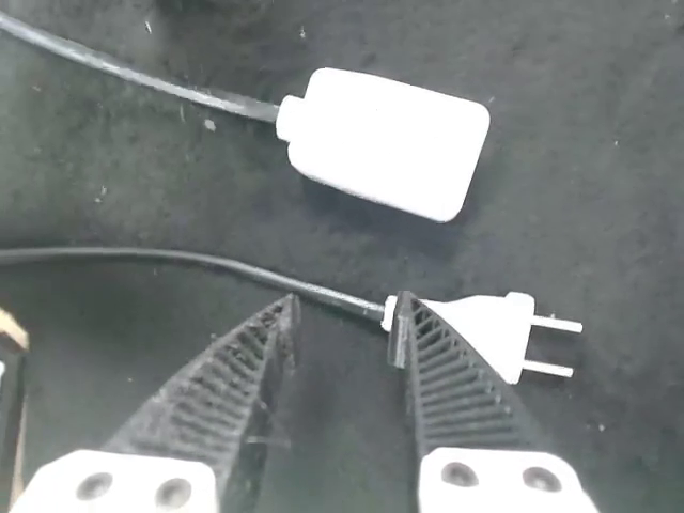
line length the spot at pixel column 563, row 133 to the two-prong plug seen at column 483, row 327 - 6 cm
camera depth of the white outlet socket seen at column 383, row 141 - 13 cm
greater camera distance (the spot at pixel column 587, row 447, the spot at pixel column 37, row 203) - the spot at pixel column 37, row 203
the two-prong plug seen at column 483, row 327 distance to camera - 13 cm
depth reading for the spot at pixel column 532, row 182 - 14 cm
